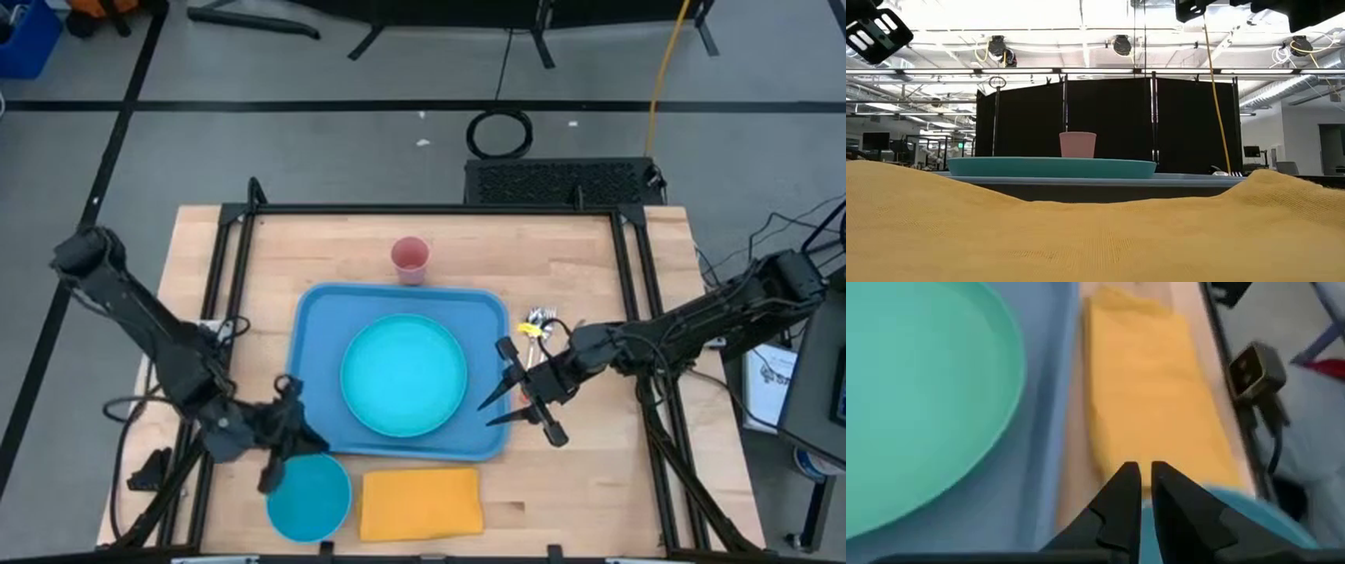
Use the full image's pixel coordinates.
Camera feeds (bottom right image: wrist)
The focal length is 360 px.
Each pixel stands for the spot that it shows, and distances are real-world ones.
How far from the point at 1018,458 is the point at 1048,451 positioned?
28mm

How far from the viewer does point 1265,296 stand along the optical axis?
6.501ft

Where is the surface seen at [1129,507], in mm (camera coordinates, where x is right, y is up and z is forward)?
(7, -18, 75)

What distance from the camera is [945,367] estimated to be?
284 millimetres

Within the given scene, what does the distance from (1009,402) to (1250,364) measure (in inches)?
8.88

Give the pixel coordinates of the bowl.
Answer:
(1255, 516)

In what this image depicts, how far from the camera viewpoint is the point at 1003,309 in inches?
11.42

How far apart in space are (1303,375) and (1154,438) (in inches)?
19.34

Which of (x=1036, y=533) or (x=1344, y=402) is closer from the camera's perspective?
(x=1036, y=533)

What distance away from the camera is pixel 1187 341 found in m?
0.380

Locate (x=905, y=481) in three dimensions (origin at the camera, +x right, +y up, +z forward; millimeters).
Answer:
(-120, -37, 230)

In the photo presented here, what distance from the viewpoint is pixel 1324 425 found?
59.9 cm

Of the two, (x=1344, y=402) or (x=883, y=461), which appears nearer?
(x=883, y=461)

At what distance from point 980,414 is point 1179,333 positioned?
0.757 feet

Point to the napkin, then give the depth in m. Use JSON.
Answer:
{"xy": [1156, 384], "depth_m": 0.331}

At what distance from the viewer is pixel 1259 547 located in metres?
0.057

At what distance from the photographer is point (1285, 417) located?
0.308 m

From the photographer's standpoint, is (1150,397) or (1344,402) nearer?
(1150,397)

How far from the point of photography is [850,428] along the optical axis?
0.784 feet
